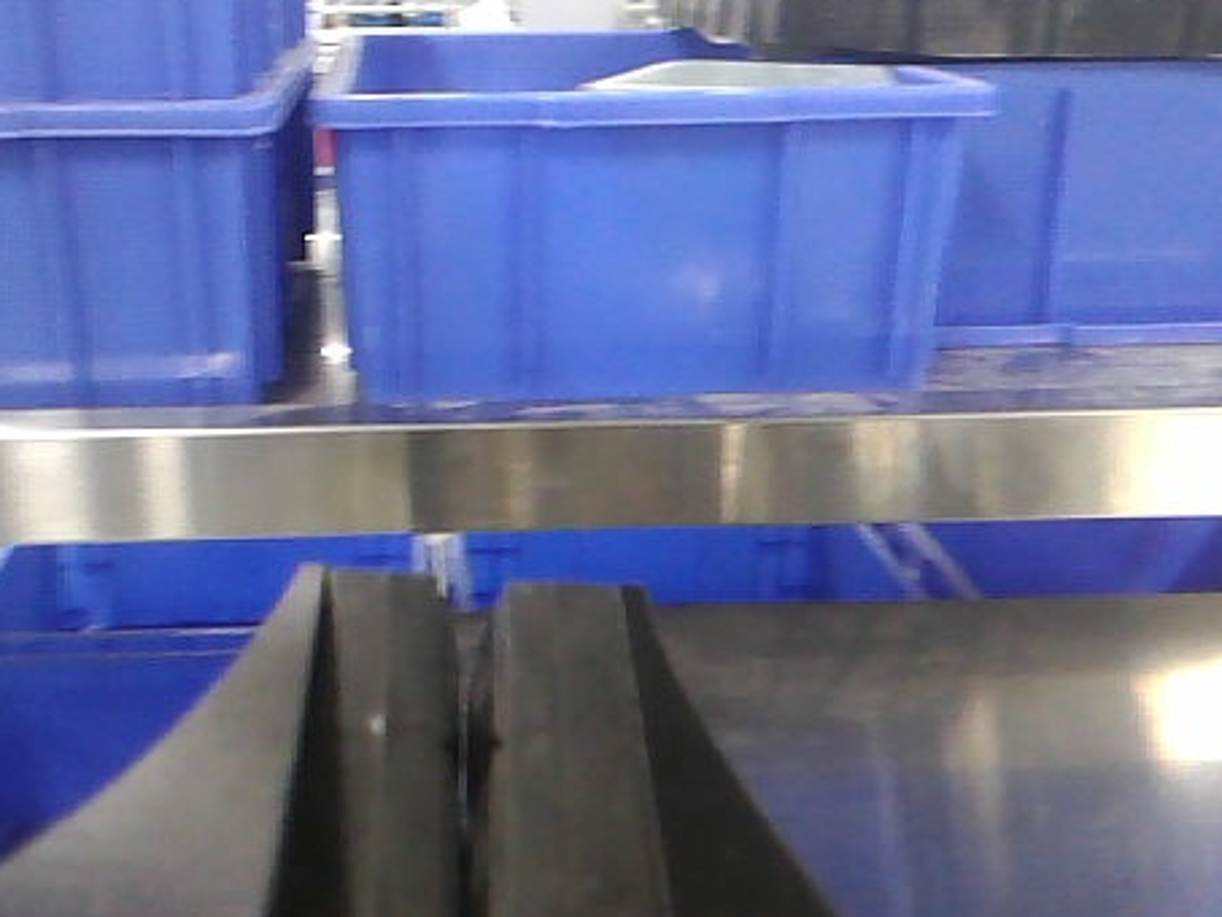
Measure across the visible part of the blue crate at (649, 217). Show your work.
True size ~ 30.4 cm
Endpoints: (343, 217), (948, 217)
Size in pixels = 948 - 343 = 605 px
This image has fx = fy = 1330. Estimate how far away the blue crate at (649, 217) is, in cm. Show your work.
Depth = focal length * true size / size in pixels = 1330 * 30.4 / 605 = 66.8 cm
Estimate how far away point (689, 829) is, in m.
0.084
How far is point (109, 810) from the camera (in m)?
0.078
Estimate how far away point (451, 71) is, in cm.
113.7
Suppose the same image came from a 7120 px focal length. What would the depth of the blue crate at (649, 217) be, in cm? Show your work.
Depth = focal length * true size / size in pixels = 7120 * 30.4 / 605 = 357.8 cm
